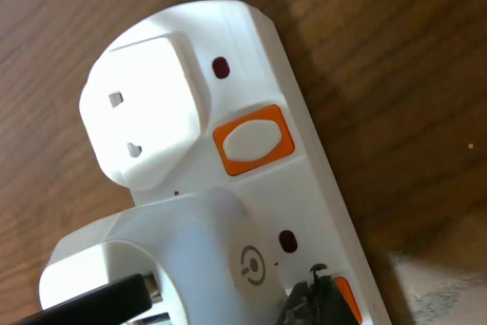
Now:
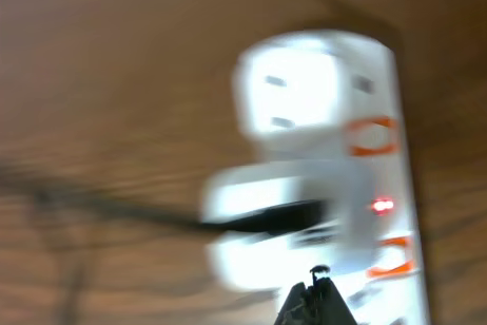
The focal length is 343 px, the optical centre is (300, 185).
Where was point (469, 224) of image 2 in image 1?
[445, 230]
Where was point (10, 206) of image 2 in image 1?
out of view
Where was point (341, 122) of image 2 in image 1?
[205, 132]
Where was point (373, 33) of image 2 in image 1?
out of view
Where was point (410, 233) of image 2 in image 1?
[347, 269]
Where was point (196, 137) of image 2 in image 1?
[96, 186]
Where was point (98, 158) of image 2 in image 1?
[19, 231]
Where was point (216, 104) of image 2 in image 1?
hidden
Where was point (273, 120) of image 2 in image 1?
[129, 151]
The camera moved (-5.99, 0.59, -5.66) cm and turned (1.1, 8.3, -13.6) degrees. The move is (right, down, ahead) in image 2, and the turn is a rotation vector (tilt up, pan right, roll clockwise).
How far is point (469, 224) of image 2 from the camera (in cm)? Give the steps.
Same point in image 1: (445, 230)
Lens distortion: small
Corrected for the turn = (445, 230) rotated by (-1.1, -8.3, 13.6) degrees = (376, 260)
Disparity in x = 376 - 469 = -93 px
Pixels from centre = 376 - 300 = 76 px
Depth = (focal length * move right - pixels from centre * move ahead) / disparity = (343 * (-5.99) - 76 * (-5.66)) / (-93) = (-2054.57 - (-430.16)) / (-93) = -1624.41 / (-93) = 17.5 cm
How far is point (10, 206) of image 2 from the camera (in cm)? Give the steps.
Same point in image 1: out of view, so can't triangulate
Depth: about 25.7 cm
